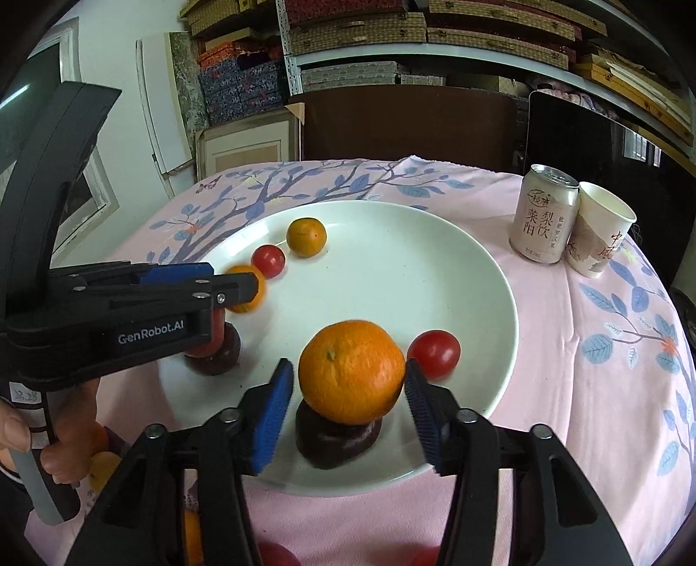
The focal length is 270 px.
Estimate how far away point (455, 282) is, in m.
0.198
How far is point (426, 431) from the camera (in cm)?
7.7
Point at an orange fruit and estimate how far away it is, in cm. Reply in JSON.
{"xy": [351, 368], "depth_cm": 9.3}
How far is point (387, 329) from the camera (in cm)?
18.3
